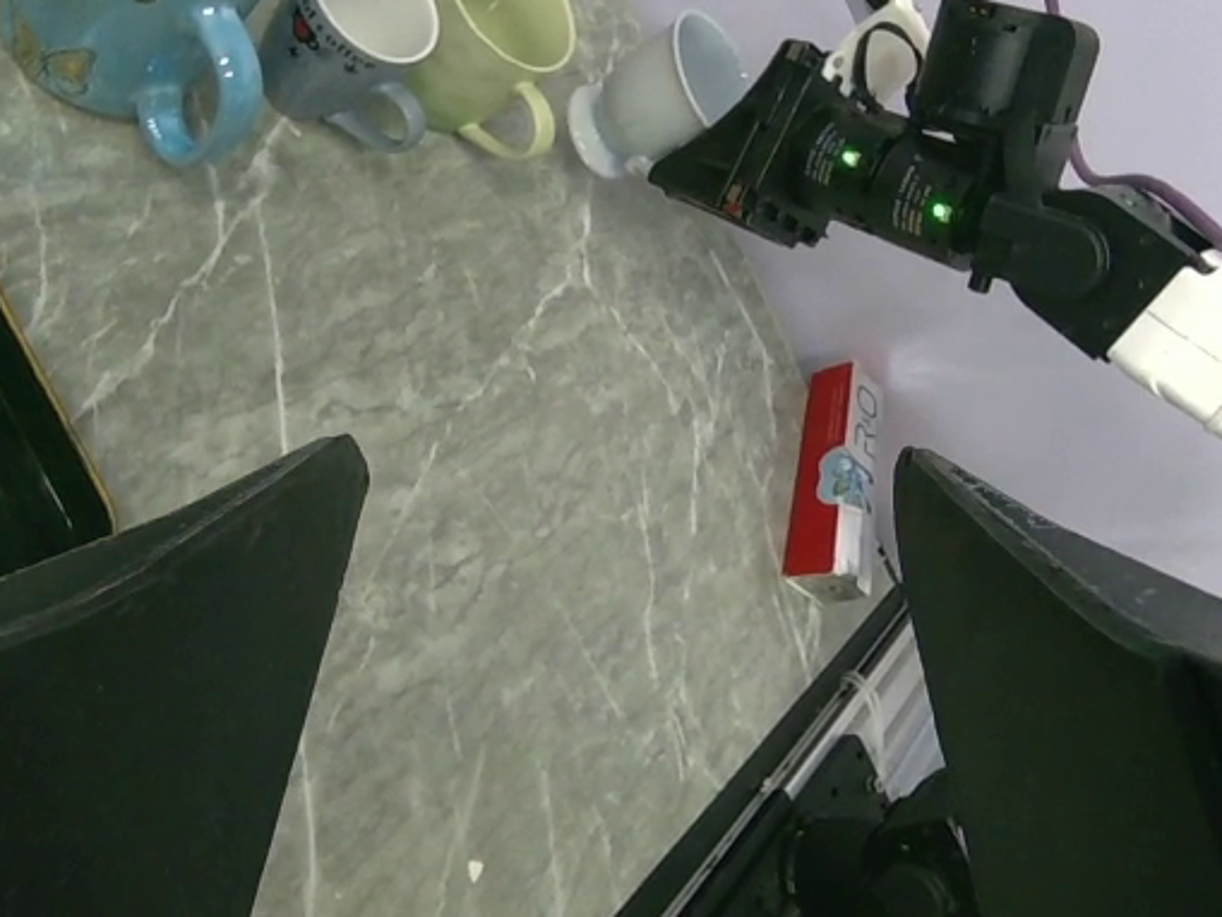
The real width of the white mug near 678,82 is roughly 6.6 cm.
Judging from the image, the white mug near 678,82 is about 12.0 cm long.
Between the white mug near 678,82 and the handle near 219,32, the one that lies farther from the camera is the white mug.
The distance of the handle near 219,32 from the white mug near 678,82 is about 25.4 cm.
